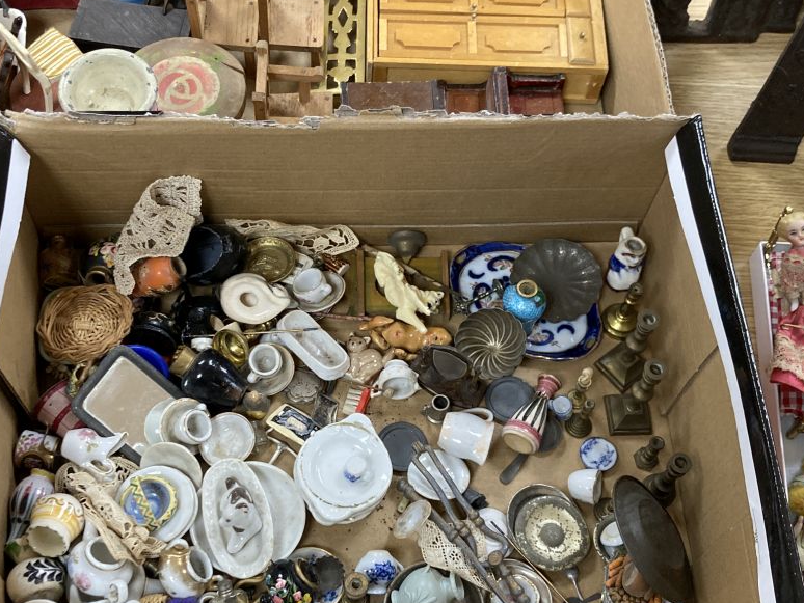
[request] From the camera, how far is the spot at pixel x=470, y=579? (in cm) Round it. Don't use digits.
[reply] Sixty-nine centimetres
[request] Quick check: how far is the spot at pixel x=62, y=50 from the blue and white porcelain dish @ x=489, y=292? (in cm) Round it. Don't use digits.
[reply] Twenty-eight centimetres
[request] Does the spot at pixel x=62, y=50 or the spot at pixel x=225, y=546 sit farther from the camera?
[reply] The spot at pixel x=62, y=50
[request] What's the z-distance of the blue and white porcelain dish @ x=489, y=292 from the camera? (in cm) Round it. Don't use digits.
[reply] Seventy-seven centimetres
